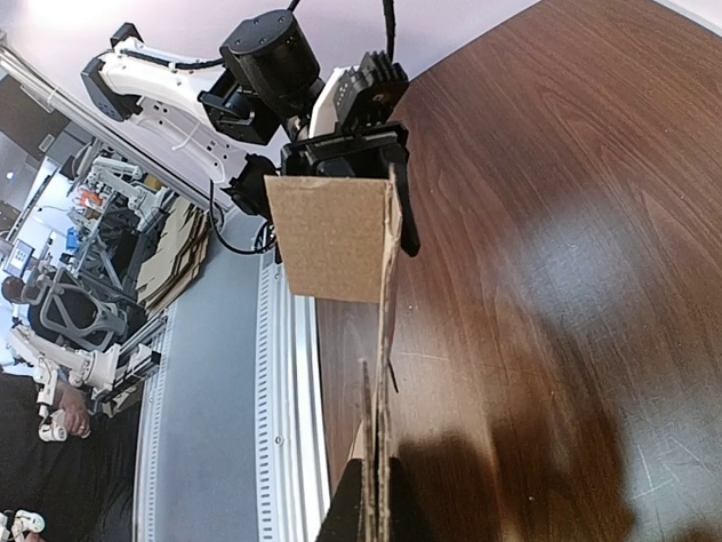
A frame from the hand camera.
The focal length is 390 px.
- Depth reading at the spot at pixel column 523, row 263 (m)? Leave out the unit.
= 0.378
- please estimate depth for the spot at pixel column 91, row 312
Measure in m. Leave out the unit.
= 2.067
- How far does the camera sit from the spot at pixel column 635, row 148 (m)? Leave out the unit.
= 0.342
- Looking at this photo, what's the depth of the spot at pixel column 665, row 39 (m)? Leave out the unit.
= 0.359
